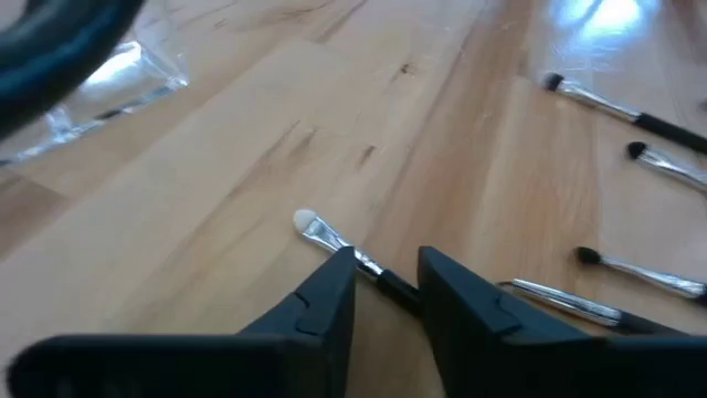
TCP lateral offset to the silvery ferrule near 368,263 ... left: 0.6 centimeters
